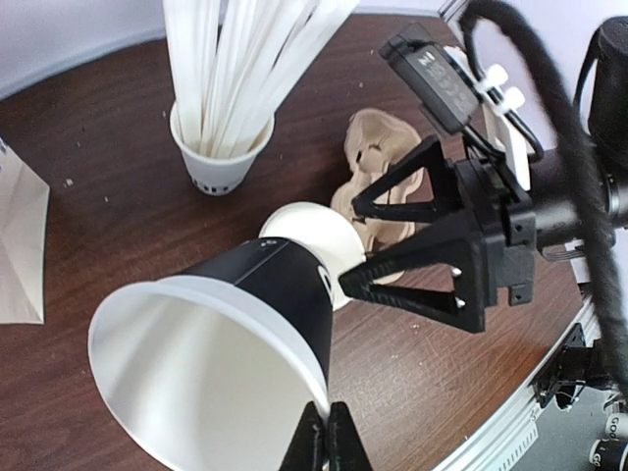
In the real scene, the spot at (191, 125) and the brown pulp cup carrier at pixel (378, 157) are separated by 25.0 centimeters, point to point.
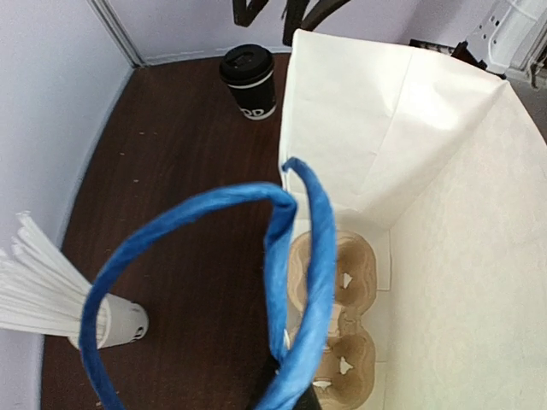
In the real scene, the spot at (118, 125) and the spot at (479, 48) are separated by 69.1 centimeters, point to point.
